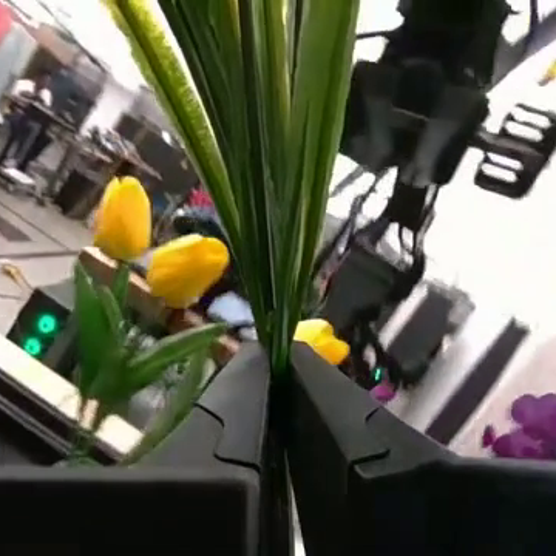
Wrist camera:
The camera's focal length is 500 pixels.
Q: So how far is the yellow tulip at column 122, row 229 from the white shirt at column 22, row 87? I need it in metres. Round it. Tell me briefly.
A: Looks like 5.8 m.
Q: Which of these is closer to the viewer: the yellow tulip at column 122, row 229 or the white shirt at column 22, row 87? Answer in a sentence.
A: The yellow tulip is nearer the lens.
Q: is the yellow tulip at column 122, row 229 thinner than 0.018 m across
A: Nope.
